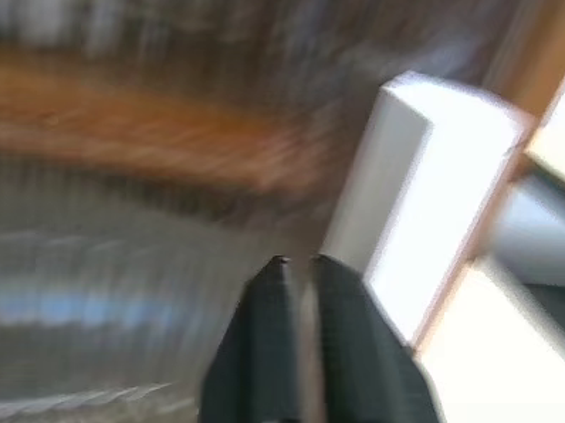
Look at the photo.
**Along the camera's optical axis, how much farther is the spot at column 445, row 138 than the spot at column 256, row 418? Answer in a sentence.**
The spot at column 445, row 138 sits deeper in the scene than the spot at column 256, row 418, by 3.0 centimetres.

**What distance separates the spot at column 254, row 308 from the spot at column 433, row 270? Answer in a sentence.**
The real-world distance between the spot at column 254, row 308 and the spot at column 433, row 270 is approximately 4.2 centimetres.

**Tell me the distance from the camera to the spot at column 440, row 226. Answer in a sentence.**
Looking through the camera, the spot at column 440, row 226 is about 10.8 centimetres away.

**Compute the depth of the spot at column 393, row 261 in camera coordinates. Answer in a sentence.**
The spot at column 393, row 261 lies at roughly 10.9 centimetres from the camera.

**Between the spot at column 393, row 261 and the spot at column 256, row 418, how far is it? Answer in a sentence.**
The direct distance between the spot at column 256, row 418 and the spot at column 393, row 261 works out to 5.0 centimetres.

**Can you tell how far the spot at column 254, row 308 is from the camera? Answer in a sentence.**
Along the camera's viewing axis, the spot at column 254, row 308 is 9.1 centimetres out.

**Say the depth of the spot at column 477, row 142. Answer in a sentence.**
Seen from the camera, the spot at column 477, row 142 lies at a depth of 10.2 centimetres.

